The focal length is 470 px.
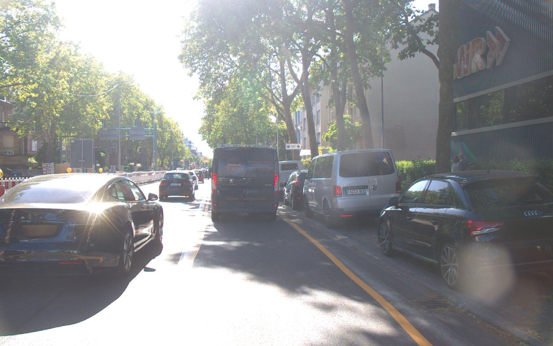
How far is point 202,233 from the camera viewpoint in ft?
37.7

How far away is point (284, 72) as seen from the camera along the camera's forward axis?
3647 centimetres

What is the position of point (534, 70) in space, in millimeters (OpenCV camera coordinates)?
(10638, -4040, 19416)

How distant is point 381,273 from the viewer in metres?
7.20

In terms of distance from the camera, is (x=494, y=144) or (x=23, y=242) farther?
(x=494, y=144)

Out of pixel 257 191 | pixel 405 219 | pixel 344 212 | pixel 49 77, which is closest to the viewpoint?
pixel 405 219

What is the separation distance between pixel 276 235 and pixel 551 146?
43.6 feet

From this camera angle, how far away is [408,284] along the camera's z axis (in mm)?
6576

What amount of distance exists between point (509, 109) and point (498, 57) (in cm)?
230

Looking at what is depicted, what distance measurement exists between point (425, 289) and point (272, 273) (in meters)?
2.22

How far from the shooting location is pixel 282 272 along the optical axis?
7220 mm

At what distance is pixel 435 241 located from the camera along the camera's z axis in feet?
21.7

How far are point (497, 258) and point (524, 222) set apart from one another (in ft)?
1.79

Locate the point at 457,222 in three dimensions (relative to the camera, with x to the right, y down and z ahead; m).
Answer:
(2.31, 0.61, 6.05)

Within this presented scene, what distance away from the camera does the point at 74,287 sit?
617 cm

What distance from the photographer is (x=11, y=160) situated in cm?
6162

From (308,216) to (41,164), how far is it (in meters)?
65.0

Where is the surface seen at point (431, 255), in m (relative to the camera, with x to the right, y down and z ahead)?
(2.21, 1.12, 6.76)

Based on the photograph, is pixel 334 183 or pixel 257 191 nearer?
pixel 334 183

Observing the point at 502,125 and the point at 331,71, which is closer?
the point at 502,125

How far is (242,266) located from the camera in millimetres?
7603

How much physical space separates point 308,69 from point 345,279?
31.4 m

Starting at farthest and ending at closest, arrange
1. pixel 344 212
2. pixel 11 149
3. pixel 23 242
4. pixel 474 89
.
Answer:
1. pixel 11 149
2. pixel 474 89
3. pixel 344 212
4. pixel 23 242
